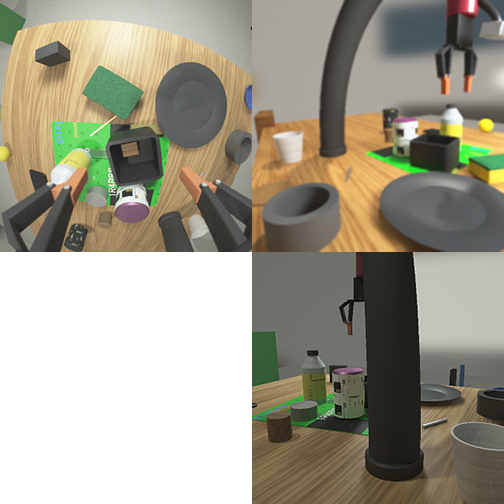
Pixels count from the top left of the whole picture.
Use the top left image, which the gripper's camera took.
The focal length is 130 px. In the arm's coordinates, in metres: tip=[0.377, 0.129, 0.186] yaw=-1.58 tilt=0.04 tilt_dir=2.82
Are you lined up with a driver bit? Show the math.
Driver bit: at (103, 125)
Where the gripper would land: (131, 139)
Offset right in the picture ≈ -0.062 m
Offset up in the picture ≈ 0.012 m
Picture right, in the arm's axes = (cos(yaw), sin(yaw)) = (cos(-1.58), sin(-1.58)) = (-0.009, -1.000)
Picture up, in the arm's axes = (-sin(yaw), cos(yaw)) = (1.000, -0.009)
Move = offset right × picture right + offset up × picture up = -0.062 × (-0.009, -1.000) + 0.012 × (1.000, -0.009) = (0.013, 0.062) m
New position = tip + move = (0.377, 0.129) + (0.013, 0.062) = (0.390, 0.191) m
Length of the move = √(0.013² + 0.062²) = 0.063 m
Lined up (within 0.02 m)? 0.063 ≥ 0.02, so no
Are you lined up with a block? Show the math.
Block: at (129, 148)
Where the gripper would land: (131, 139)
Offset right in the picture ≈ -0.001 m
Offset up in the picture ≈ -0.035 m
Picture right, in the arm's axes = (cos(yaw), sin(yaw)) = (cos(-1.58), sin(-1.58)) = (-0.009, -1.000)
Picture up, in the arm's axes = (-sin(yaw), cos(yaw)) = (1.000, -0.009)
Move = offset right × picture right + offset up × picture up = -0.001 × (-0.009, -1.000) + (-0.035) × (1.000, -0.009) = (-0.035, 0.001) m
New position = tip + move = (0.377, 0.129) + (-0.035, 0.001) = (0.342, 0.130) m
Length of the move = √((-0.035)² + 0.001²) = 0.035 m
Lined up (within 0.02 m)? 0.035 ≥ 0.02, so no
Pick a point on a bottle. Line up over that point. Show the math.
Bottle: at (71, 165)
Where the gripper would land: (131, 139)
Offset right in the picture ≈ -0.115 m
Offset up in the picture ≈ -0.051 m
Picture right, in the arm's axes = (cos(yaw), sin(yaw)) = (cos(-1.58), sin(-1.58)) = (-0.009, -1.000)
Picture up, in the arm's axes = (-sin(yaw), cos(yaw)) = (1.000, -0.009)
Move = offset right × picture right + offset up × picture up = -0.115 × (-0.009, -1.000) + (-0.051) × (1.000, -0.009) = (-0.050, 0.115) m
New position = tip + move = (0.377, 0.129) + (-0.050, 0.115) = (0.327, 0.244) m
Length of the move = √((-0.050)² + 0.115²) = 0.125 m
Lined up to begin with (within 0.02 m)? 0.125 ≥ 0.02, so no
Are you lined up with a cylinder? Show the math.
Cylinder: at (96, 196)
Where the gripper would land: (131, 139)
Offset right in the picture ≈ -0.086 m
Offset up in the picture ≈ -0.180 m
Picture right, in the arm's axes = (cos(yaw), sin(yaw)) = (cos(-1.58), sin(-1.58)) = (-0.009, -1.000)
Picture up, in the arm's axes = (-sin(yaw), cos(yaw)) = (1.000, -0.009)
Move = offset right × picture right + offset up × picture up = -0.086 × (-0.009, -1.000) + (-0.180) × (1.000, -0.009) = (-0.179, 0.088) m
New position = tip + move = (0.377, 0.129) + (-0.179, 0.088) = (0.198, 0.217) m
Length of the move = √((-0.179)² + 0.088²) = 0.199 m
Lined up (within 0.02 m)? 0.199 ≥ 0.02, so no
